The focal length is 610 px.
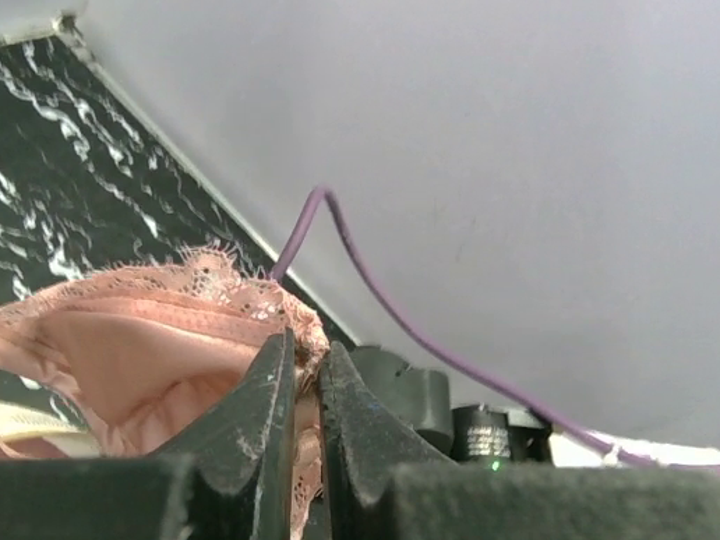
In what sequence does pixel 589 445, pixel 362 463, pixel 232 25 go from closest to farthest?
pixel 362 463 → pixel 589 445 → pixel 232 25

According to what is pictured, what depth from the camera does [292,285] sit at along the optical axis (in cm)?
80.6

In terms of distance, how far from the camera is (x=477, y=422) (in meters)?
0.376

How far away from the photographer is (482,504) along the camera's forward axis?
3.2 centimetres

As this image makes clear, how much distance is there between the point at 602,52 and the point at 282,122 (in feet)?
1.209

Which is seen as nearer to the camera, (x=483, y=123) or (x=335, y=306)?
(x=483, y=123)

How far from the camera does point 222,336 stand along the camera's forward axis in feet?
0.609

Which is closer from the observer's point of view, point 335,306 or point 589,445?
point 589,445

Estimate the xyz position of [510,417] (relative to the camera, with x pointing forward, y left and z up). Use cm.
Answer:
(38.3, -9.3, -9.2)

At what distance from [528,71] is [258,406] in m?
0.580

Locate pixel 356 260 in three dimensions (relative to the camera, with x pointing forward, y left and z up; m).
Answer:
(0.780, 0.006, 0.012)

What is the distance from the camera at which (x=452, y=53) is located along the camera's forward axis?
0.627 metres

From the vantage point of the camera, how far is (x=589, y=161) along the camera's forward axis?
617 millimetres

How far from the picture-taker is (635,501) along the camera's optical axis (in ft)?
0.108

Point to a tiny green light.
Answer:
(490, 463)

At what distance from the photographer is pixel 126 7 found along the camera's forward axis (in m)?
0.783

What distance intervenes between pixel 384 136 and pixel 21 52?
468mm

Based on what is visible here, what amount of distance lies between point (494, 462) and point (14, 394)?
41.3 cm
